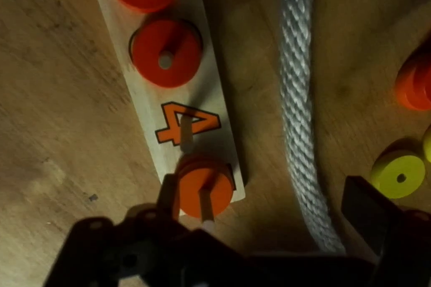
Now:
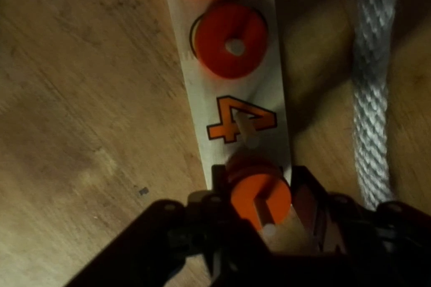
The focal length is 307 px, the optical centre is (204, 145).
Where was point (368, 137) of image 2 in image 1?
[295, 145]
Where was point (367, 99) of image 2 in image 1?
[292, 110]
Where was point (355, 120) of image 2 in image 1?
[284, 129]
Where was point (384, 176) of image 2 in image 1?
[312, 180]
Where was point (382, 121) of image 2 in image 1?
[307, 131]
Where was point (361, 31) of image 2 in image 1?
[283, 49]
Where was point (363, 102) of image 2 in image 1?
[289, 114]
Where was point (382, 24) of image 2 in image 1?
[300, 44]
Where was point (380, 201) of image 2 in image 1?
[311, 202]
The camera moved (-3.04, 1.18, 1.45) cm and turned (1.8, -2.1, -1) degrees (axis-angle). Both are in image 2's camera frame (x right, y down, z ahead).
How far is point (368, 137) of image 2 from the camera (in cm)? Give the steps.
Same point in image 1: (295, 145)
Lens distortion: small
Corrected for the turn = (295, 145) rotated by (-1.8, 2.1, 1) degrees = (307, 156)
Shift in x = 307 - 368 = -61 px
Pixels from centre = 307 - 204 = 103 px
Depth = (focal length · move right - pixels from centre · move ahead) / shift = (307 · (-3.04) - 103 · 1.45) / (-61) = (-933.28 - 149.35) / (-61) = -1082.63 / (-61) = 17.7 cm
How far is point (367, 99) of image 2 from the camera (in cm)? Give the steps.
Same point in image 1: (292, 110)
Lens distortion: small
Corrected for the turn = (292, 110) rotated by (-1.8, 2.1, 1) degrees = (305, 121)
Shift in x = 305 - 367 = -62 px
Pixels from centre = 305 - 204 = 101 px
Depth = (focal length · move right - pixels from centre · move ahead) / shift = (307 · (-3.04) - 101 · 1.45) / (-62) = (-933.28 - 146.45) / (-62) = -1079.73 / (-62) = 17.4 cm
